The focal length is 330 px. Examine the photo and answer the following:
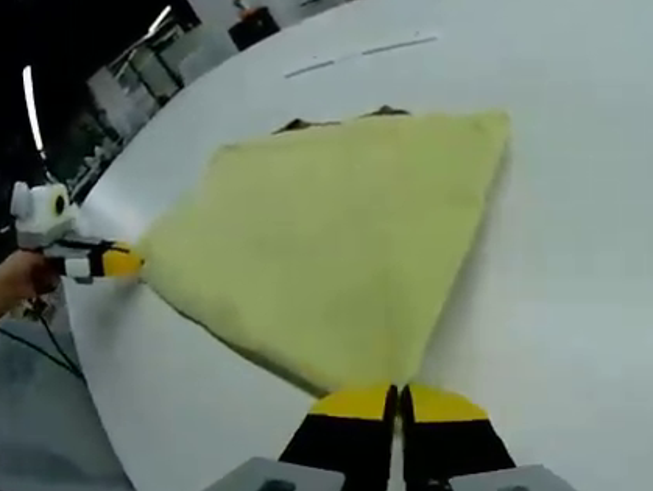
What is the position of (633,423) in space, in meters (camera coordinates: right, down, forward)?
(0.107, 0.070, 0.068)

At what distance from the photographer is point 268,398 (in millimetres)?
167

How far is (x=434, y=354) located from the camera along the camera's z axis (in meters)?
0.135

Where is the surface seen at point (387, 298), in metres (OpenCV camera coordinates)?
(0.028, 0.025, 0.149)

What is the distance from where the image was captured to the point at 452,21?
1.208 ft

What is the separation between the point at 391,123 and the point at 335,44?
413 millimetres

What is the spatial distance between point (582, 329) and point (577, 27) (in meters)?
0.345

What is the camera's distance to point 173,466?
171 mm

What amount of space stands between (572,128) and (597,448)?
189 mm

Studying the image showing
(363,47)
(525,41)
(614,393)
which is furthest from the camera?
(363,47)

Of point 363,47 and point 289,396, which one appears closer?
point 289,396

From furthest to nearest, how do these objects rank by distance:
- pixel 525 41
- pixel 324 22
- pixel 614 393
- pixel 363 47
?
pixel 324 22
pixel 363 47
pixel 525 41
pixel 614 393

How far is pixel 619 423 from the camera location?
0.072 meters

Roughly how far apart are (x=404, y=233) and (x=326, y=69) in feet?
1.288

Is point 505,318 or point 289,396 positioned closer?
point 505,318

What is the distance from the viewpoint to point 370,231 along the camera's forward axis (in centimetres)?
18.0

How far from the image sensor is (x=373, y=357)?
5.35 inches

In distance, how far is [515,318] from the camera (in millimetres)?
123

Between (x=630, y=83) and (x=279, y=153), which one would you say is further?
(x=279, y=153)

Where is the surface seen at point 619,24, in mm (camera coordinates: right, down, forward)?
(311, -252, 193)

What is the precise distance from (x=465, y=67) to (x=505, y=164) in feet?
0.518

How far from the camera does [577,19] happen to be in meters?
0.233

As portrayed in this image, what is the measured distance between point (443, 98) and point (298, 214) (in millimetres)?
158
